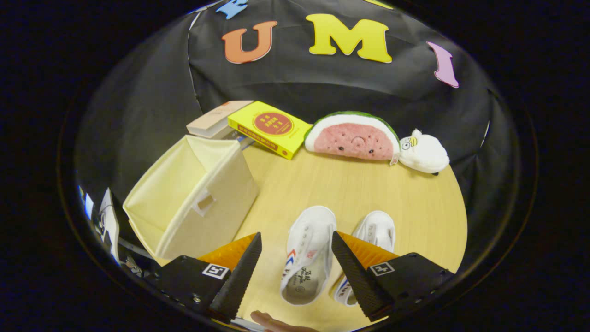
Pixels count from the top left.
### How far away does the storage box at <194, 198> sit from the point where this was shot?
6.5 in

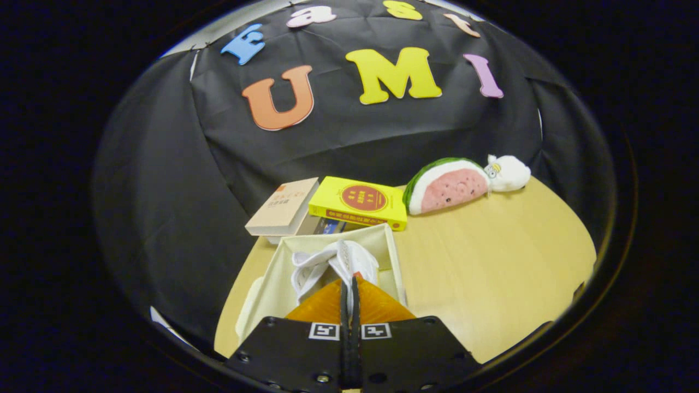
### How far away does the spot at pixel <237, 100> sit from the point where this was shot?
22.0 in

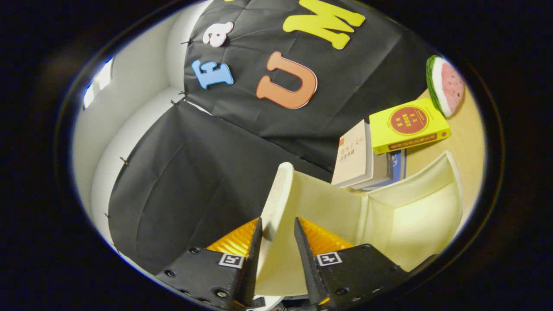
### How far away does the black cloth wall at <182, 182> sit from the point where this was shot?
29.0 in

